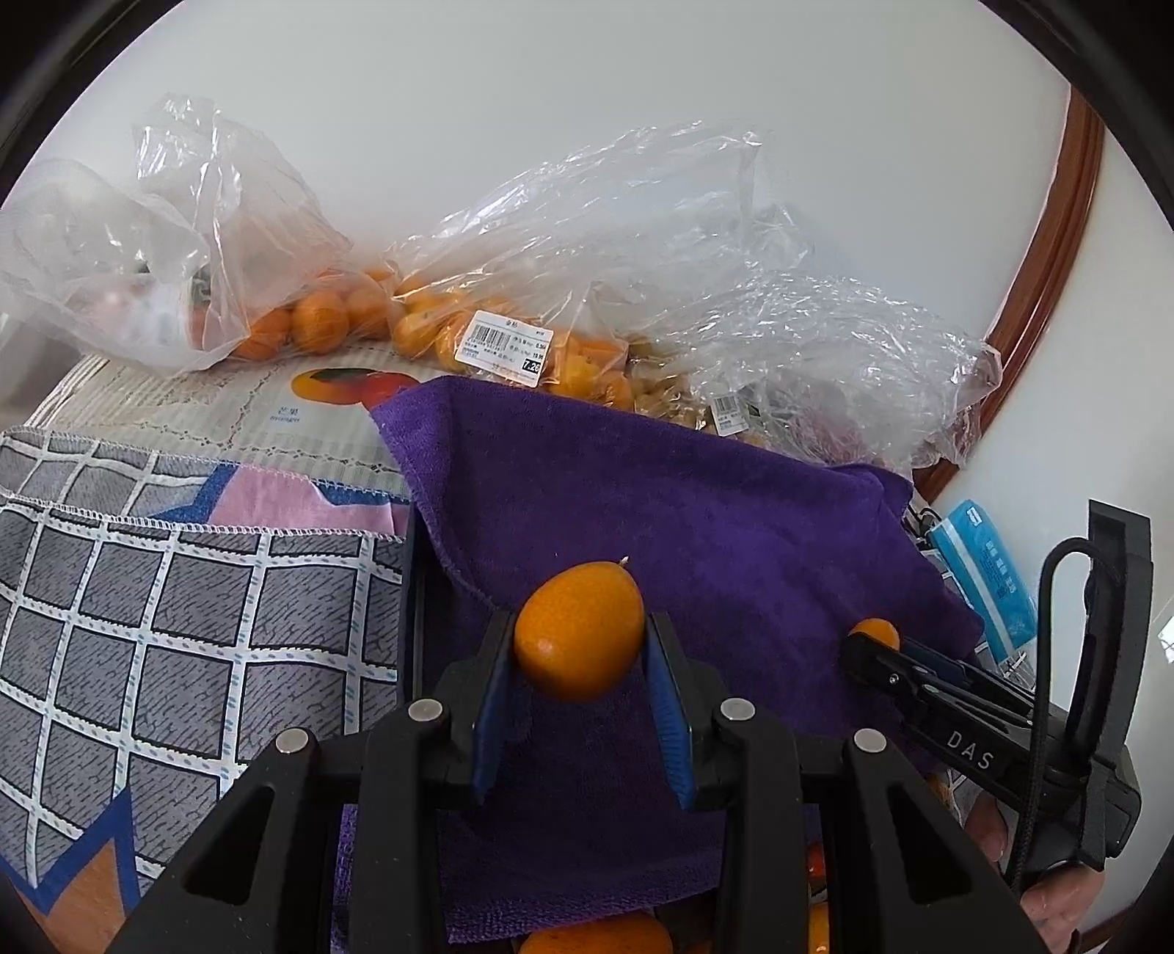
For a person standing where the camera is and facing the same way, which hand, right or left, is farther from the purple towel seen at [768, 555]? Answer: Left
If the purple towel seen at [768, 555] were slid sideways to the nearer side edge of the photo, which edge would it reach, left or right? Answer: Right
